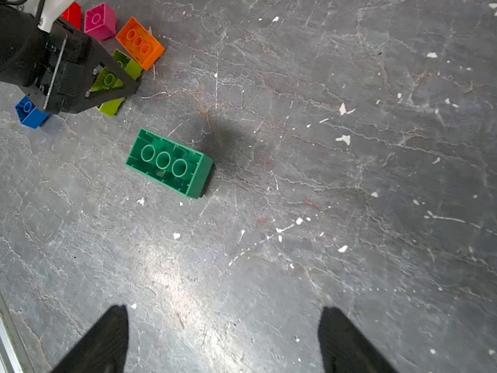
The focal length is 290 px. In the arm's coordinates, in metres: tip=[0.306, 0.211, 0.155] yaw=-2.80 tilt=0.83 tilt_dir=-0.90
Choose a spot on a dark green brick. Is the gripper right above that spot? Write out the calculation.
Dark green brick: at (169, 163)
Where the gripper would land: (292, 282)
Gap right in the image ≈ -0.084 m
Gap up in the image ≈ 0.083 m
Image right, in the arm's axes = (cos(yaw), sin(yaw)) = (cos(-2.80), sin(-2.80)) = (-0.942, -0.335)
Image up, in the arm's axes = (-sin(yaw), cos(yaw)) = (0.335, -0.942)
Move = gap right × image right + gap up × image up = -0.084 × (-0.942, -0.335) + 0.083 × (0.335, -0.942) = (0.107, -0.050) m
Goal = tip + move = (0.306, 0.211) + (0.107, -0.050) = (0.413, 0.161) m
Distance to move = √(0.107² + (-0.050)²) = 0.118 m
Lined up (within 0.02 m)? 0.118 ≥ 0.02, so no
